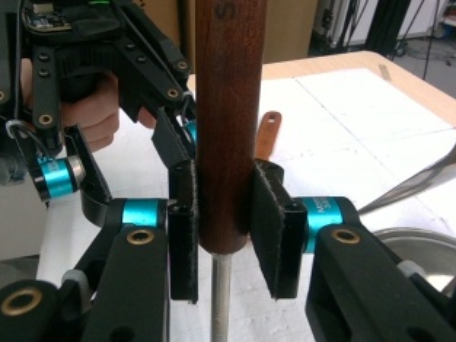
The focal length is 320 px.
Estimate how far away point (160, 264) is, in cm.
5.8
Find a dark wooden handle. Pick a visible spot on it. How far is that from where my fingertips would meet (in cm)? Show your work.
Where the fingertips would meet: pixel (216, 192), depth ≈ 11.2 cm
Dark wooden handle: pixel (230, 19), depth ≈ 7.6 cm
Ahead = object depth − fingertip depth = 7.6 − 11.2 = -3.6 cm
Right of the fingertips ≈ 0.1 cm
Down from the fingertips ≈ -4.4 cm
Distance = √(ahead² + right² + down²) = √((-3.6)² + 0.1² + (-4.4)²) = 5.7 cm
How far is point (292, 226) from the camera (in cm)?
7.2
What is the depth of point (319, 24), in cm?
200.5
